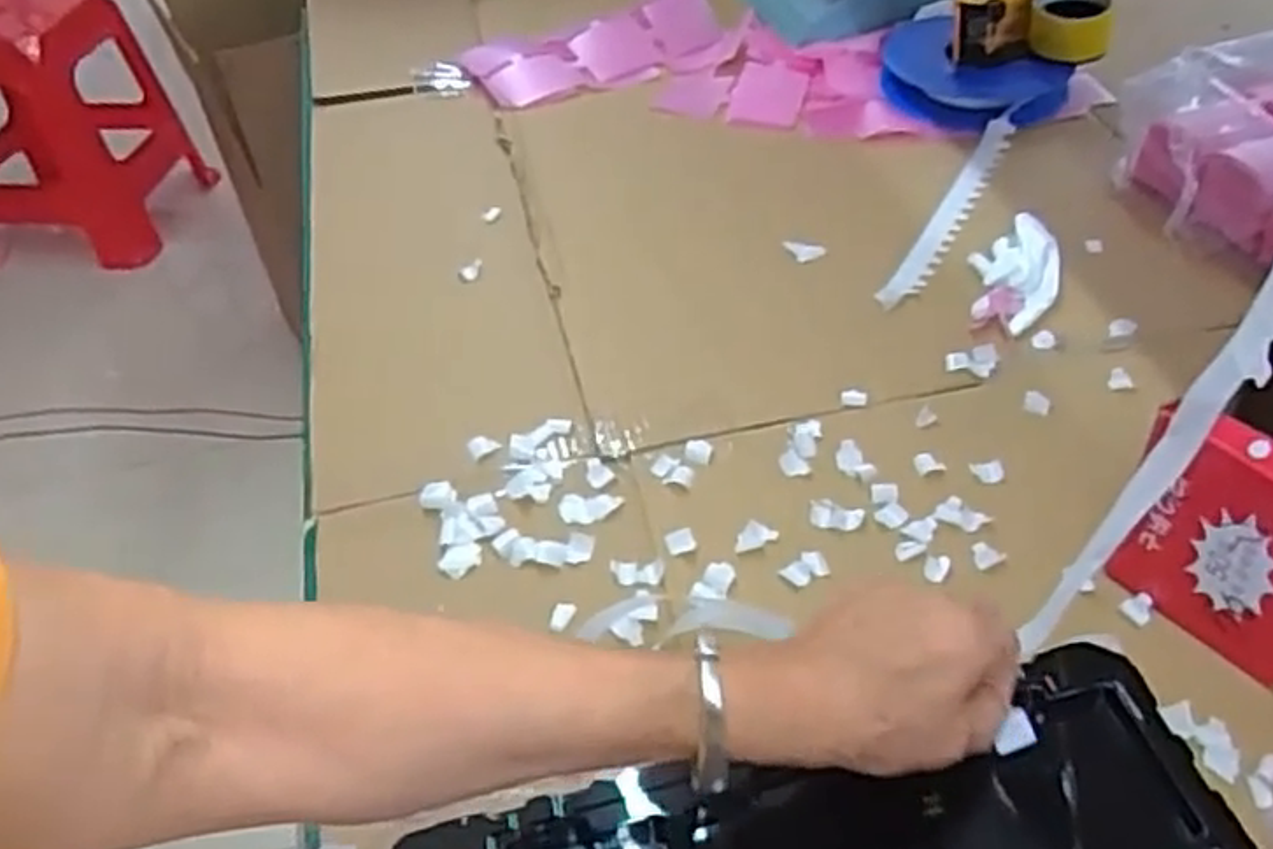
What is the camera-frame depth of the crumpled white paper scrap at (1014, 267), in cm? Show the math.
Opposite edges: (1016, 214), (1016, 338)
Actual size parallel to the image plane ≈ 10.6 cm
Size in pixels = 338 − 214 = 124 px
Focal length ≈ 1100 px
Depth = focal length × actual size / size in pixels = 1100 × 10.6 / 124 = 94.0 cm
